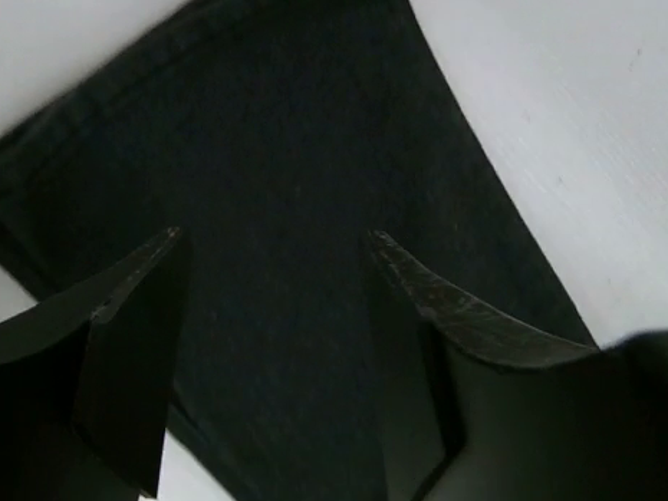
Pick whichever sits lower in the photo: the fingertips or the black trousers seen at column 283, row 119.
The fingertips.
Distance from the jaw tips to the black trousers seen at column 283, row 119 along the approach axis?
Roughly 0.109m.
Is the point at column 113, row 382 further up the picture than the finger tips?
No.
